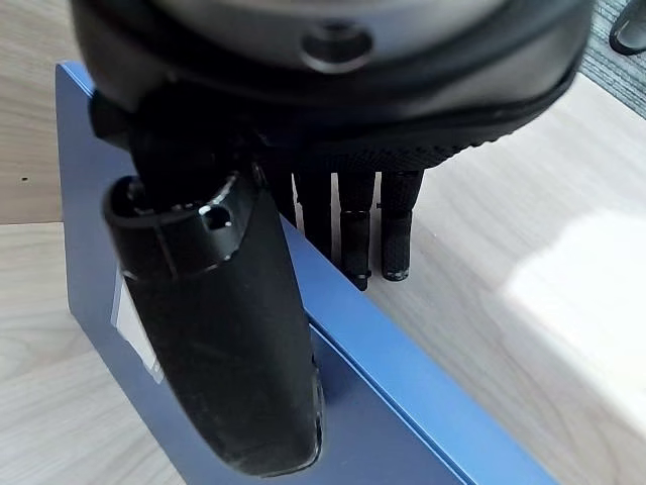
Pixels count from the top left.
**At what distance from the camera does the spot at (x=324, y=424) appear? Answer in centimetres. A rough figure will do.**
approximately 9 centimetres

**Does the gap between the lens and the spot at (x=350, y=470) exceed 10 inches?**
no

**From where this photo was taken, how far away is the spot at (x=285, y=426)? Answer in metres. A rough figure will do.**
approximately 0.07 metres

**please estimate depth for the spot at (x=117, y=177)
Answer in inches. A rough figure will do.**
approximately 5 inches

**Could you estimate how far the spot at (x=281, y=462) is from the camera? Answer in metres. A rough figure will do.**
approximately 0.08 metres

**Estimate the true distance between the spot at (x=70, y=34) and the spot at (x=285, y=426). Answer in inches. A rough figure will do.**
approximately 10 inches

